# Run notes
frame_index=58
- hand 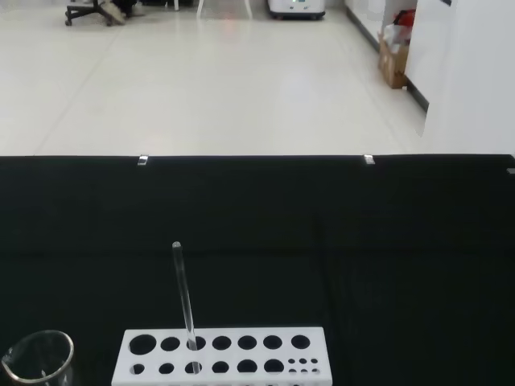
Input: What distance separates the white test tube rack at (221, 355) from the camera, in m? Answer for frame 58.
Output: 0.54 m.
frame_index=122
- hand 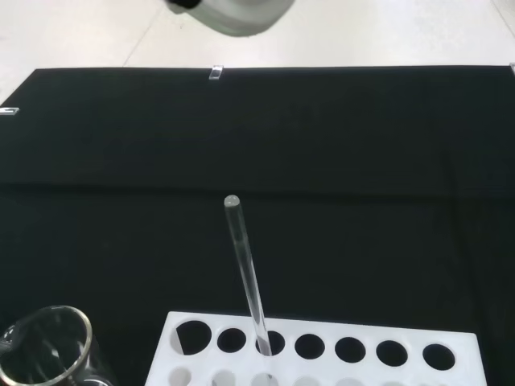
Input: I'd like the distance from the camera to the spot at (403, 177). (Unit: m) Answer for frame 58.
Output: 1.04 m.
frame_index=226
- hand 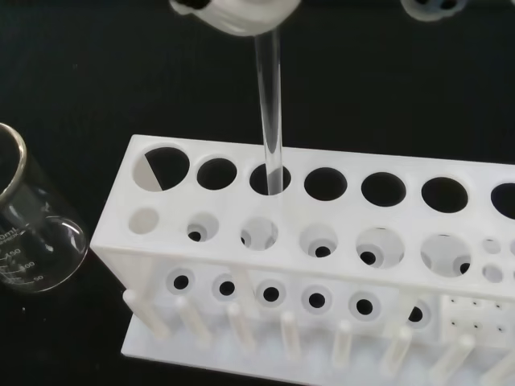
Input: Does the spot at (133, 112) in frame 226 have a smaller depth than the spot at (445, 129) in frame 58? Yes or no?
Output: Yes.
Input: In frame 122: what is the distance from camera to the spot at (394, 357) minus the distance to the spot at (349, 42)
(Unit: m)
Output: -2.08 m.
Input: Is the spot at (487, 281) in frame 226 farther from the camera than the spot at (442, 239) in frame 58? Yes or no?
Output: No.
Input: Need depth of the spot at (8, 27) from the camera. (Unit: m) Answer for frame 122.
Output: 2.67 m.
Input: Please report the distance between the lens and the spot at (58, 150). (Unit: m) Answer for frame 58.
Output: 2.41 m.
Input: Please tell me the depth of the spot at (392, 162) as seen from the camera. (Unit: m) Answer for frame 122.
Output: 0.64 m.
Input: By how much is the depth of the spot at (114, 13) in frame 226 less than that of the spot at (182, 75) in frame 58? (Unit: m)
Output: 2.89 m.
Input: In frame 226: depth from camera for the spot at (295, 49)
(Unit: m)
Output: 0.43 m.
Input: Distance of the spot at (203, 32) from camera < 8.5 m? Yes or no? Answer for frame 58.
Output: Yes.
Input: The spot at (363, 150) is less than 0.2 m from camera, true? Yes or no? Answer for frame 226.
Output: No.
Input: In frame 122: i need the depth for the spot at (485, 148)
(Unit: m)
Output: 0.65 m.
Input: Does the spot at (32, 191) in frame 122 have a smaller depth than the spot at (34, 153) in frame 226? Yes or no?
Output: No.
